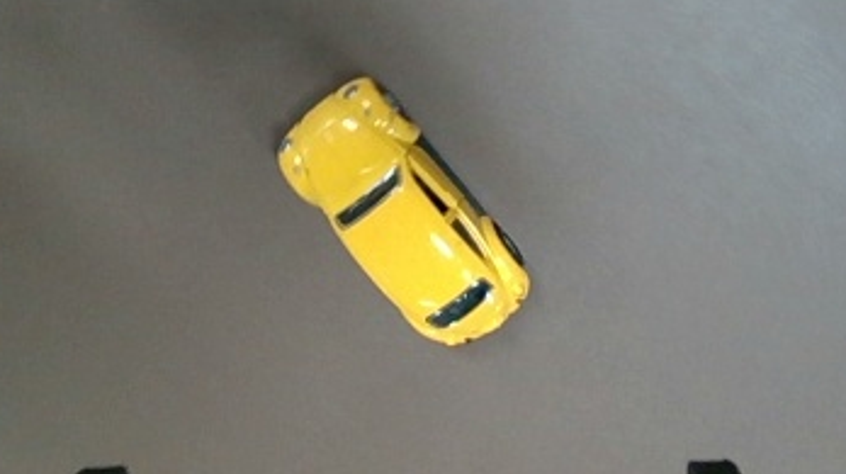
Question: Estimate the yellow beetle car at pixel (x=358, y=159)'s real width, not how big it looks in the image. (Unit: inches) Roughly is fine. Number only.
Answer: 2

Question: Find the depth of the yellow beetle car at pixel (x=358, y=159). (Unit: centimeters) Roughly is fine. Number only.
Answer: 32

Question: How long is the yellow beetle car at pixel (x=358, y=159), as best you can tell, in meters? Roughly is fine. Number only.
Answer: 0.10

